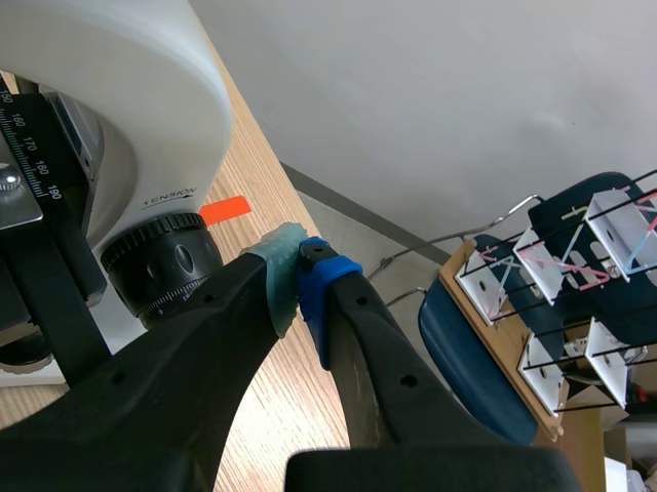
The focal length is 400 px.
In this photo, does the surface at column 463, row 287 lie less than 30 inches from the point the shot was taken from? Reply YES or NO. NO
Estimate the distance from the camera to the surface at column 632, row 406. Measure in inches. 72.9
What's the z-distance of the surface at column 503, row 119 from the camera, in inches? 41.3
Checking: how far is the surface at column 479, row 162 from my camera right now, in inches? 46.8
From the camera, how far is the surface at column 174, row 246, in inches? 7.6
what is the distance from camera to the surface at column 446, row 322 minus the distance to the surface at column 10, row 377
Measure in inches. 28.8
Please give distance of the surface at column 479, row 162 from the surface at column 503, row 119. Measure in inches. 6.5
